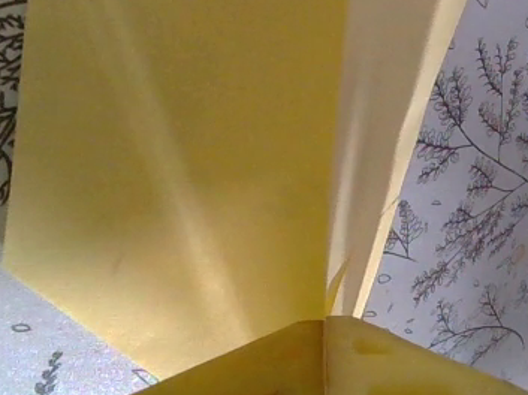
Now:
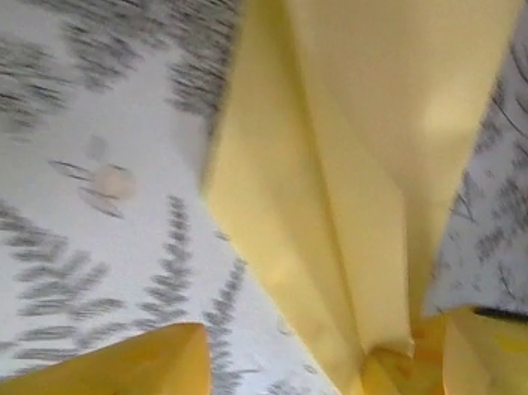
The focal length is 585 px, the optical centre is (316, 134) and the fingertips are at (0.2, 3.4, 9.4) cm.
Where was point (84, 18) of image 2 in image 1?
out of view
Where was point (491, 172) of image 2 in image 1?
[439, 201]
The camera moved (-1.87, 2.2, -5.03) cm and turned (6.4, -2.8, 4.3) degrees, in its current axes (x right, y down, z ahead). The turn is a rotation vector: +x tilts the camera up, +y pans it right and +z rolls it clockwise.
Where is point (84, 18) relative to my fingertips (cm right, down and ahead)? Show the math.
Match in image 1: out of view, so can't triangulate
Estimated depth ≈ 11.4 cm
Right of the camera = (x - centre x) · depth / focal length = (84 - 316) · 11.4 / 585 = -4.5 cm
Down from the camera = (y - centre y) · depth / focal length = (18 - 134) · 11.4 / 585 = -2.3 cm
Offset = (right, down, depth) - fingertips = (-4.5, -2.3, 11.4) - (0.2, 3.4, 9.4) = (-4.7, -5.7, 2.0) cm
Between the fingers? no
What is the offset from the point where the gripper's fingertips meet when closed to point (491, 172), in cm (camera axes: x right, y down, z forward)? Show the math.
Match in image 1: (439, 201)
Lens distortion: small
Without the rotation = (439, 201) rotated by (-6.4, 2.8, -4.3) degrees = (479, 259)
Disparity in y = 259 - 172 = 87 px
Pixels from centre = 259 - 134 = 125 px
Depth = (focal length · move down - pixels from centre · move ahead) / disparity = (585 · 2.2 - 125 · (-5.03)) / 87 = (1287 - (-628.75)) / 87 = 1915.75 / 87 = 22.0 cm
Right of the camera = (x - centre x) · depth / focal length = (491 - 316) · 22.0 / 585 = 6.6 cm
Down from the camera = (y - centre y) · depth / focal length = (172 - 134) · 22.0 / 585 = 1.4 cm
Offset = (right, down, depth) - fingertips = (6.6, 1.4, 22.0) - (0.2, 3.4, 9.4) = (6.4, -2.0, 12.6) cm
Between the fingers? no
